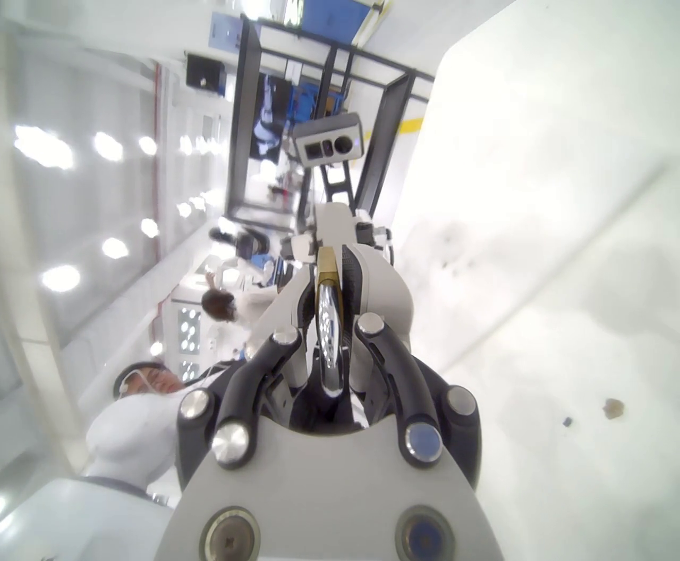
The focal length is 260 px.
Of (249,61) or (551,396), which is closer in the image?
(551,396)

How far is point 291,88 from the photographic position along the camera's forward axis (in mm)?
2945

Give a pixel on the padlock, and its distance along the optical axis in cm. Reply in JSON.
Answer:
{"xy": [328, 277], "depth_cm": 10.3}

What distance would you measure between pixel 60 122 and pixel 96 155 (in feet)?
1.748

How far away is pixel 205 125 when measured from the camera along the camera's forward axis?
14.405 ft

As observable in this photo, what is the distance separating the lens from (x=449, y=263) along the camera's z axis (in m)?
0.332

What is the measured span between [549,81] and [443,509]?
338 millimetres

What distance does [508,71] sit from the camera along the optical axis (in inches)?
10.67

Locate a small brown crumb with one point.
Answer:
(612, 407)

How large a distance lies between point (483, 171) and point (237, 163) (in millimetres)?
968

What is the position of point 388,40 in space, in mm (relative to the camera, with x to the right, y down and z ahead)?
(638, -2581, 2735)

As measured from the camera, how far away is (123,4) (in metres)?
2.378

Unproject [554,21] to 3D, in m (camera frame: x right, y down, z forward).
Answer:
(0.217, -0.241, 0.215)

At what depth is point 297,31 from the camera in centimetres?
105.5

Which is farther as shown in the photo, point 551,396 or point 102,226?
point 102,226

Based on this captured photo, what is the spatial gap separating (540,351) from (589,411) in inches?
2.07

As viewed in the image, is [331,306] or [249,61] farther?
[249,61]

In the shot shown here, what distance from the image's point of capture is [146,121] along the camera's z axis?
364.6 centimetres

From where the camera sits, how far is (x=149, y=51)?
8.928ft
